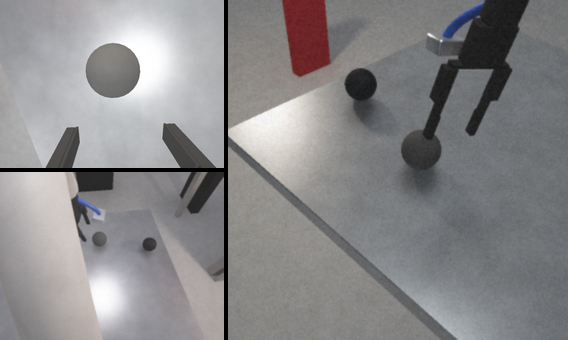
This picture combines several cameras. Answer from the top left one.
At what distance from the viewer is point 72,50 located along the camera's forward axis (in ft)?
0.68

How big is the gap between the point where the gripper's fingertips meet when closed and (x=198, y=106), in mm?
133

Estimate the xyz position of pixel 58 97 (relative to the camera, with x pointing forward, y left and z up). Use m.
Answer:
(0.225, 0.091, -0.023)

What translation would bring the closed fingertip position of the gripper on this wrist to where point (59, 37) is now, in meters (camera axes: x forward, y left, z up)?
(0.097, 0.090, 0.114)

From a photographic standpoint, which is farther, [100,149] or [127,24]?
[100,149]

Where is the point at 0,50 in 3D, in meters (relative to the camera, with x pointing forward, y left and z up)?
(0.233, 0.195, 0.059)

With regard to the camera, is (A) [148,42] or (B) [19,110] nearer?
(A) [148,42]

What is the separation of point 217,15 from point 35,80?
28.1cm

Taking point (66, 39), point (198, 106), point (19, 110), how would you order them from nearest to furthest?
point (198, 106) < point (66, 39) < point (19, 110)

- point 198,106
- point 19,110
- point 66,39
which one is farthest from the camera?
point 19,110

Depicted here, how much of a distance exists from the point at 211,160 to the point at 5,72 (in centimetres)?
36.1

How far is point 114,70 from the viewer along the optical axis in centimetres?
13.2

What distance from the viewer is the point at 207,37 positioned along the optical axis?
0.554ft

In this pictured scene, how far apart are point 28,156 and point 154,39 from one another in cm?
176.1

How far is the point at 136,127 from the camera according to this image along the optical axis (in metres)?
0.20

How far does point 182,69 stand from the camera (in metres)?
0.18

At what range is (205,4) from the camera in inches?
6.46

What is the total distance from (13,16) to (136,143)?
0.938 ft

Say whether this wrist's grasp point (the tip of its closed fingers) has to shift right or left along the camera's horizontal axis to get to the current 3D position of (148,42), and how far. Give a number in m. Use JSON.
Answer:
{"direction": "right", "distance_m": 0.043}

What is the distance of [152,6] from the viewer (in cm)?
17.6

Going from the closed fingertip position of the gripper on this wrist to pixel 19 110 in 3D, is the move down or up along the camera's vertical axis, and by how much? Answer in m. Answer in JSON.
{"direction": "down", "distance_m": 0.227}

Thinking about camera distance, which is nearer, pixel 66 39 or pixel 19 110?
pixel 66 39

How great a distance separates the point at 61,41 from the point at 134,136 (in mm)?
188

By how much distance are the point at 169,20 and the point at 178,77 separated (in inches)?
3.01

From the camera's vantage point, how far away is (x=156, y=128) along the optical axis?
7.85 inches

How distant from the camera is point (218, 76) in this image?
173 mm

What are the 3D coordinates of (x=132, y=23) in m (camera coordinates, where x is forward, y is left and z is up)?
(0.184, -0.029, 0.084)
